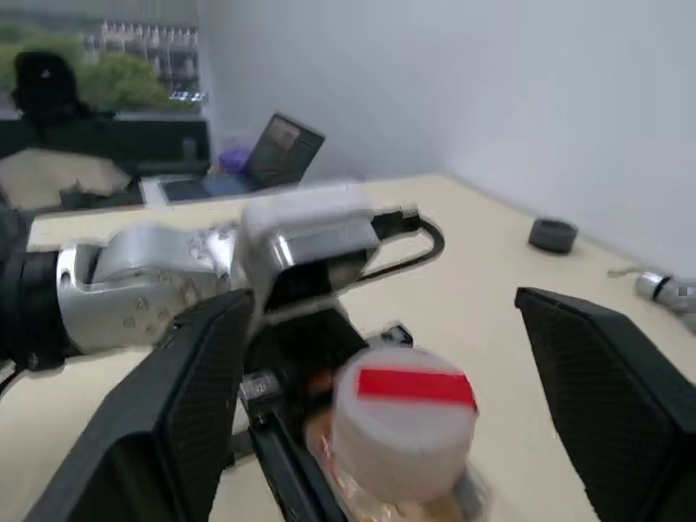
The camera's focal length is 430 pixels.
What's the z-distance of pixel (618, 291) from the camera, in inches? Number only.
22.2

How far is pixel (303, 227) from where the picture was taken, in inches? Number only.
5.7

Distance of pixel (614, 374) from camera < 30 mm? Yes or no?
No.

